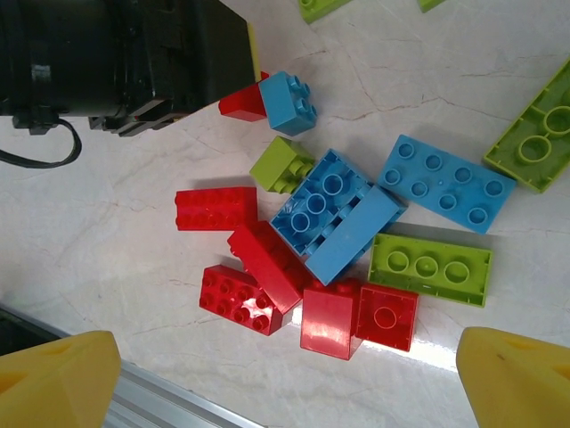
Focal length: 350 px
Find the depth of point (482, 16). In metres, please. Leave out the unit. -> 0.193
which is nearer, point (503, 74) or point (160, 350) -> point (503, 74)
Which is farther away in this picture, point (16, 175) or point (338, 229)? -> point (16, 175)
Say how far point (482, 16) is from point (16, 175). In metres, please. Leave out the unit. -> 0.494
